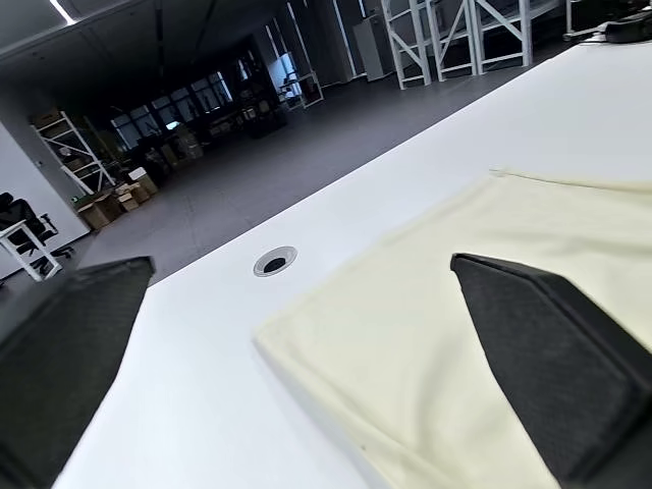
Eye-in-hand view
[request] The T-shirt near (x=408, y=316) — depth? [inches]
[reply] I'd estimate 10 inches.
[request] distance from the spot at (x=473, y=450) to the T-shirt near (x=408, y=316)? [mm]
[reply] That's roughly 113 millimeters.
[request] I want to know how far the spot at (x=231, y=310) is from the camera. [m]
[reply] Approximately 0.39 meters.
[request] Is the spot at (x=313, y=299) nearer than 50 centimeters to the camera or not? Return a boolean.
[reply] True
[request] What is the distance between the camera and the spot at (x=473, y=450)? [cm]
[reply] The depth is 16 centimeters.
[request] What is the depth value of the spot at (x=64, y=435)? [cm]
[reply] I'd estimate 6 centimeters.
